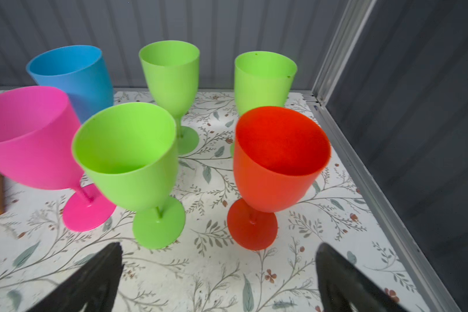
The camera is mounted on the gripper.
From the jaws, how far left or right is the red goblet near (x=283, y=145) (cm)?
Right: 6.9 cm.
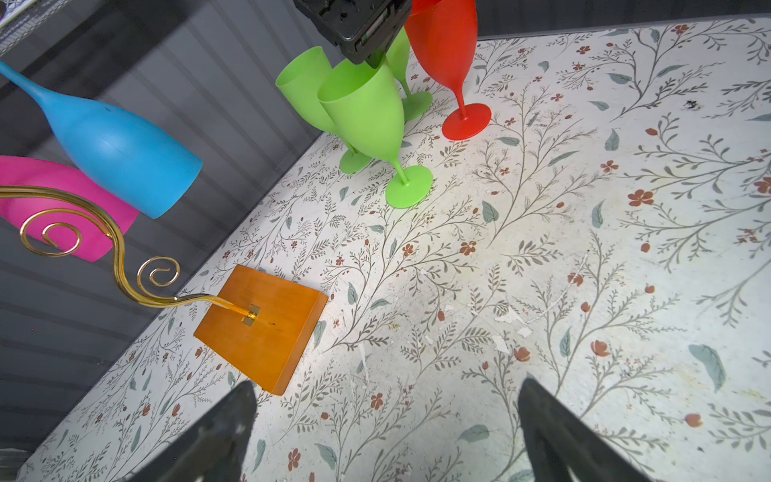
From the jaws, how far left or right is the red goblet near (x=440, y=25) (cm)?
Right: 5.9 cm.
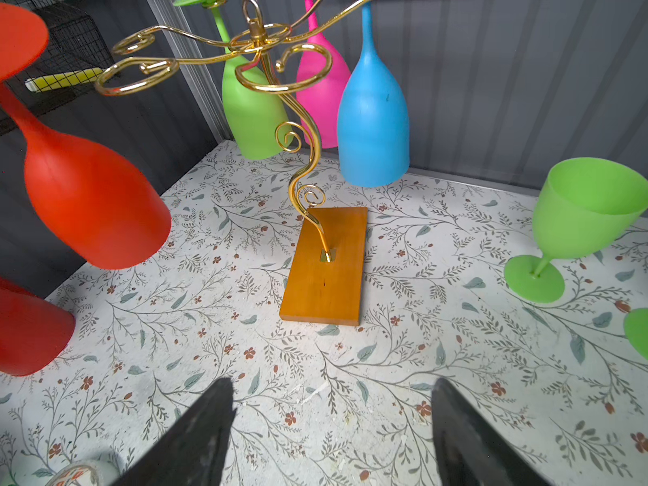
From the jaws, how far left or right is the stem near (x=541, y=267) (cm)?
Right: 28.5 cm.
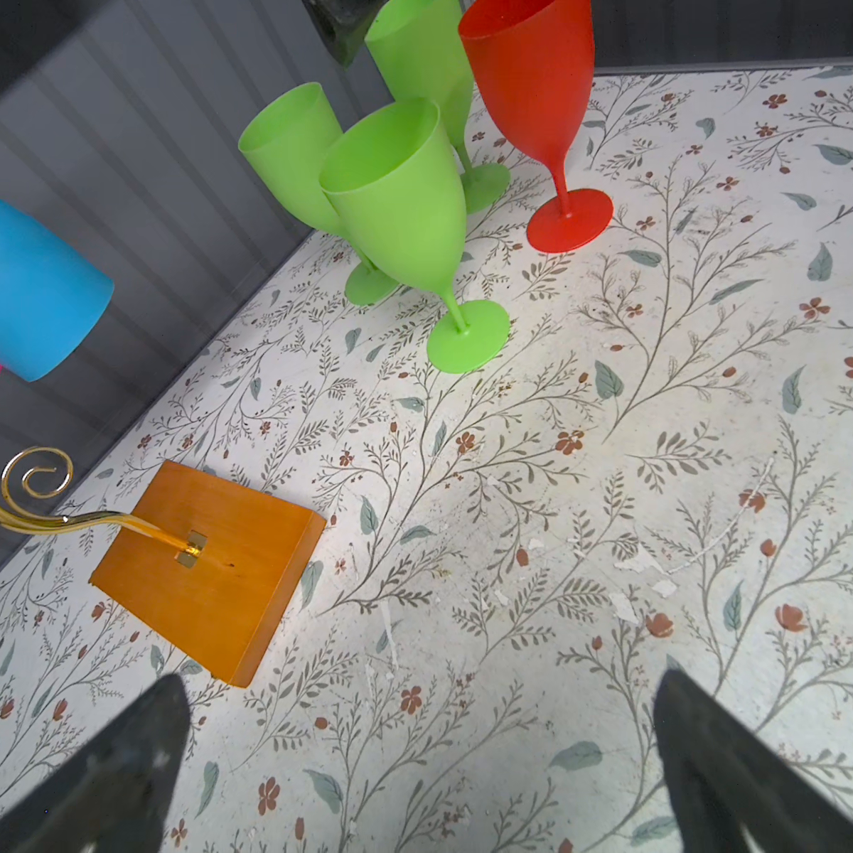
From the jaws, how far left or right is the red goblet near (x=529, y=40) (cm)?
Right: 6.8 cm.
